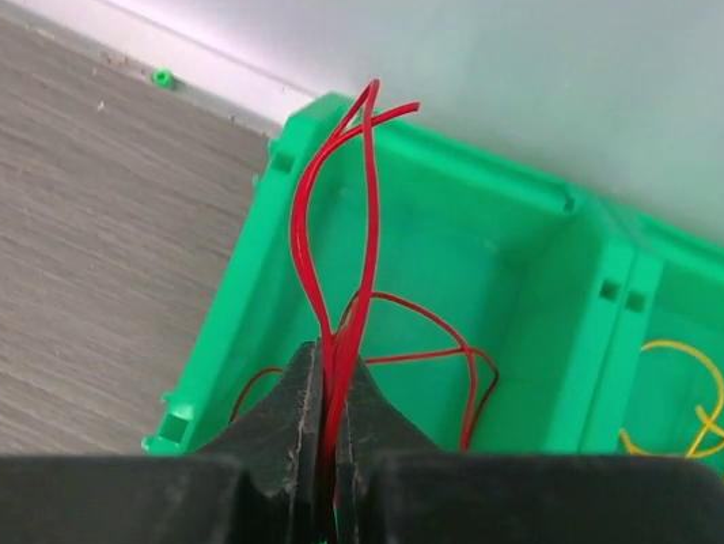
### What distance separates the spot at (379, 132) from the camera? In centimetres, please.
23.9 cm

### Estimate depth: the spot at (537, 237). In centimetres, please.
25.1 cm

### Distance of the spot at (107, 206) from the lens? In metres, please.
0.261 m

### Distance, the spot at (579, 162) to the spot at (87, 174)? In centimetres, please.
21.6 cm

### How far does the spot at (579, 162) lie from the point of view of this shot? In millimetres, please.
250 mm

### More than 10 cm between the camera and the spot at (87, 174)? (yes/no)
Yes

